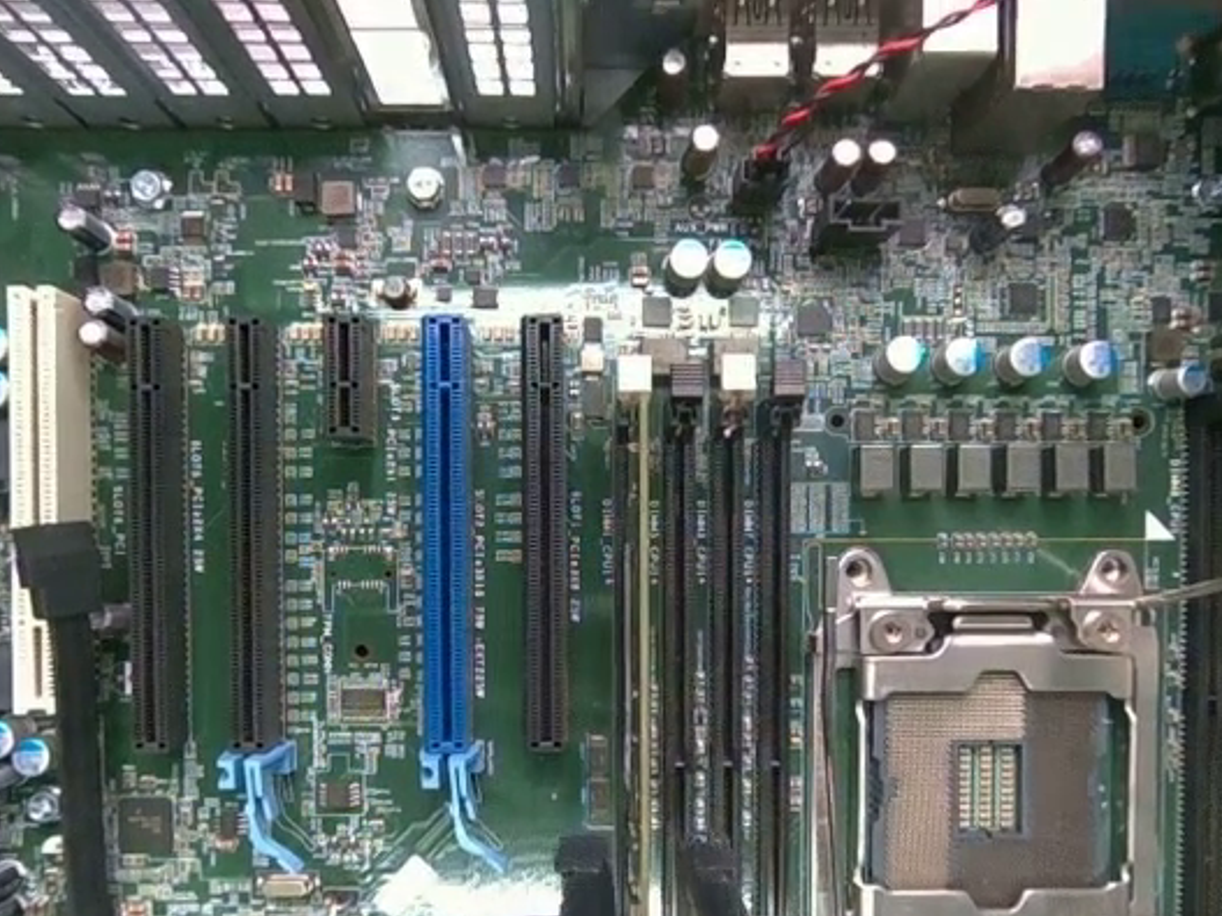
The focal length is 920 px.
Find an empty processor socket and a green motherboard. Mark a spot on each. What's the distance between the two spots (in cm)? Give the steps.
Empty processor socket: pixel (991, 782), depth ≈ 19.8 cm
Green motherboard: pixel (365, 576), depth ≈ 19.7 cm
Offset in the image plane ≈ 14.3 cm
Depth offset = 19.8 - 19.7 = 0.1 cm
Total distance = sqrt(offset in the image plane^2 + depth offset^2) = sqrt(14.3^2 + 0.1^2) = 14.3 cm
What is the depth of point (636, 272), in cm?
19.7
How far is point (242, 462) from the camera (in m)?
0.191
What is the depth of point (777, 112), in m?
0.195
